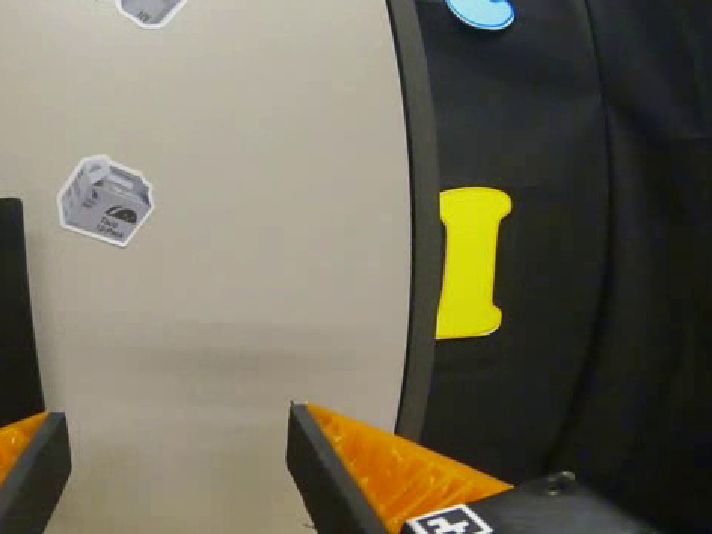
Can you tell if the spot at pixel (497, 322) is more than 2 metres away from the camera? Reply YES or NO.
NO
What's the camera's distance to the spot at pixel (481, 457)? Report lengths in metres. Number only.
0.984
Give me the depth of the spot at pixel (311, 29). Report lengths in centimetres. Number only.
22.7
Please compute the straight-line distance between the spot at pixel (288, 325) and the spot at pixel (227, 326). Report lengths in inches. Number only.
1.3
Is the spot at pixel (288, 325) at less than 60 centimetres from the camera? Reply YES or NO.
YES
